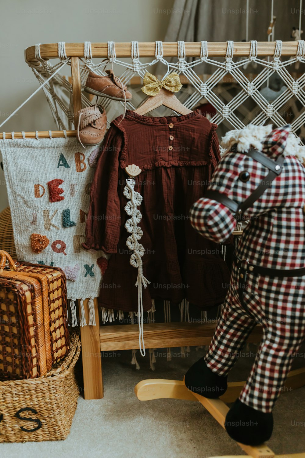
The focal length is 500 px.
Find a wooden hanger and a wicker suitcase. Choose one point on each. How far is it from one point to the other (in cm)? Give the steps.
Wooden hanger: at (162, 100), depth: about 123.7 cm
Wicker suitcase: at (53, 306), depth: about 120.5 cm
Difference in the image plane: about 57.1 cm
Depth difference = 123.7 - 120.5 = 3.2 cm
Total distance = sqrt(difference in the image plane^2 + depth difference^2) = sqrt(57.1^2 + 3.2^2) = 57.2 cm
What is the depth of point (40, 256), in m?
1.280
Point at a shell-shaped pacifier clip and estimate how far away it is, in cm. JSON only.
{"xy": [135, 241], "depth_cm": 125.9}
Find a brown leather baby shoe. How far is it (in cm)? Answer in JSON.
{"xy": [107, 86], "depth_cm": 116.7}
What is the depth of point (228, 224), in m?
1.004
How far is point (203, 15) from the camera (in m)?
1.647
